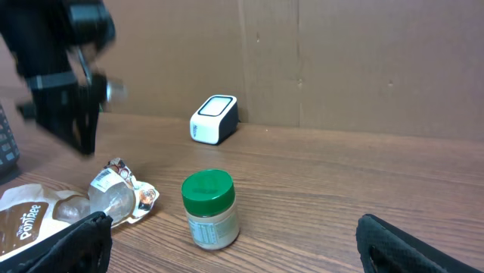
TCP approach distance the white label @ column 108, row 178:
26.8 centimeters.
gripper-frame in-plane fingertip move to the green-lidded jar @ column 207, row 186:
Left by 4.1 centimeters and down by 11.4 centimeters.
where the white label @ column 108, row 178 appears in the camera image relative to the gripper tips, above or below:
Above.
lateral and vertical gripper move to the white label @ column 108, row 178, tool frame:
Left by 22.2 centimeters and down by 16.4 centimeters.
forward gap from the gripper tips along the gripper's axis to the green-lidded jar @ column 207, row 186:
17.9 centimeters.
